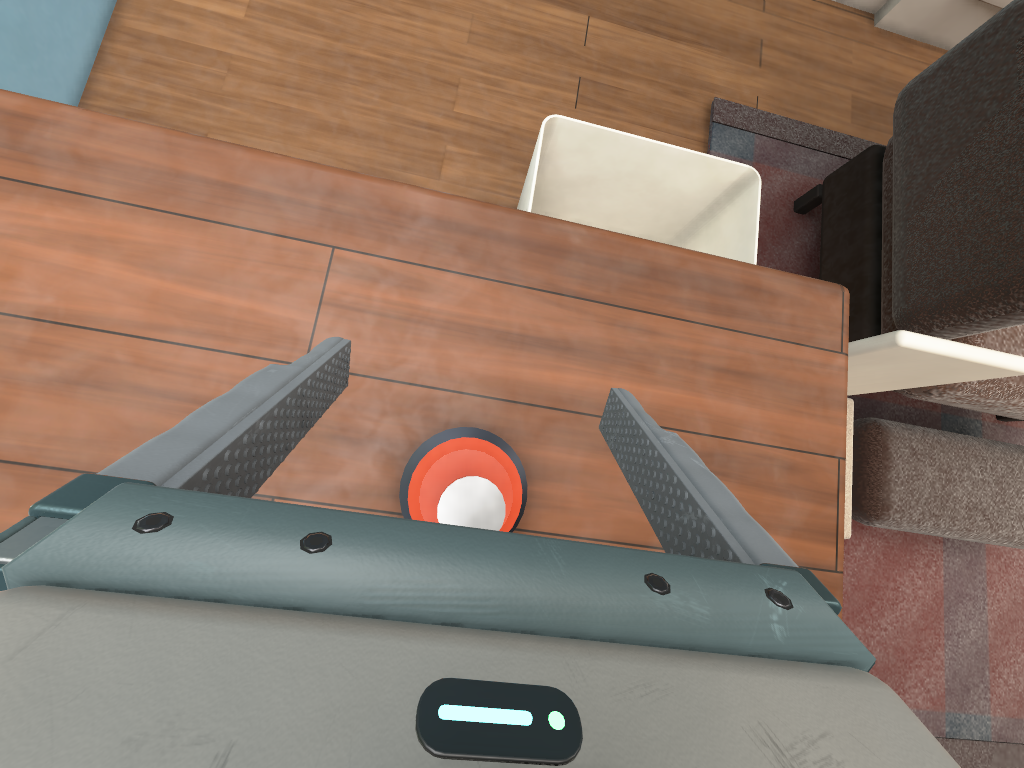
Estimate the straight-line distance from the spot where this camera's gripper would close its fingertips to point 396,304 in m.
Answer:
0.235

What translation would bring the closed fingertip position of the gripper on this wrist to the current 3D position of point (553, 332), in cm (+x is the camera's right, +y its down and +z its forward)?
(5.8, -5.4, 21.9)

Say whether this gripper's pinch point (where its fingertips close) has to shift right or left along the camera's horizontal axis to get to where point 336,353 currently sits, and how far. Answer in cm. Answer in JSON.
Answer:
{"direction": "left", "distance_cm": 6.0}

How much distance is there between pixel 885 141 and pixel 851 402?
1459mm

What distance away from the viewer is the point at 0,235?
36.2cm

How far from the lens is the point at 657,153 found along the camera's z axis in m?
1.018

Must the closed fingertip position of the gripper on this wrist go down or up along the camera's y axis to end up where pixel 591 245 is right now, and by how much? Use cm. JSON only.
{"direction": "up", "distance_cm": 15.1}

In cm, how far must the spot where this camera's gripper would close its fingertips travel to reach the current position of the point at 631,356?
27.0

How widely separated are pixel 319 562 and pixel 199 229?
1.483 feet

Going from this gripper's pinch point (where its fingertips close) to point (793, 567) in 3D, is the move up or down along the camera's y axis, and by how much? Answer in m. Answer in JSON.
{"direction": "down", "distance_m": 0.044}

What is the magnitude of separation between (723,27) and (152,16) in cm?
196.5

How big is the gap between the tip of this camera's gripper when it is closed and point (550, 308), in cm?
24.2

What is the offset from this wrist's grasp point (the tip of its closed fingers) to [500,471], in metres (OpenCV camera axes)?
(0.005, 0.071, 0.136)

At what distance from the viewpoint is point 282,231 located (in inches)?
15.71

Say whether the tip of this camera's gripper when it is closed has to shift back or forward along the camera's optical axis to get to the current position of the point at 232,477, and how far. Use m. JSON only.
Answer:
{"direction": "back", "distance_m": 0.100}

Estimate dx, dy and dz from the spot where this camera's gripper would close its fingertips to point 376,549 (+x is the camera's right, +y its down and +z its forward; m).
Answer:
(-0.007, 0.026, -0.140)

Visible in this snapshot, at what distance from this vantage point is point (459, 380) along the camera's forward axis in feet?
1.329

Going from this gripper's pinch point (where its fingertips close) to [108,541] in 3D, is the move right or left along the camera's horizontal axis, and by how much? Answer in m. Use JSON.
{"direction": "left", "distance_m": 0.042}

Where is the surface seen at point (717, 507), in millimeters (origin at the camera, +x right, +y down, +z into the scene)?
(61, 36, 122)

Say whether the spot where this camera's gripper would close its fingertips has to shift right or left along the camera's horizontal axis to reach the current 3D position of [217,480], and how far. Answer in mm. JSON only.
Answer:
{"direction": "left", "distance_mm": 57}
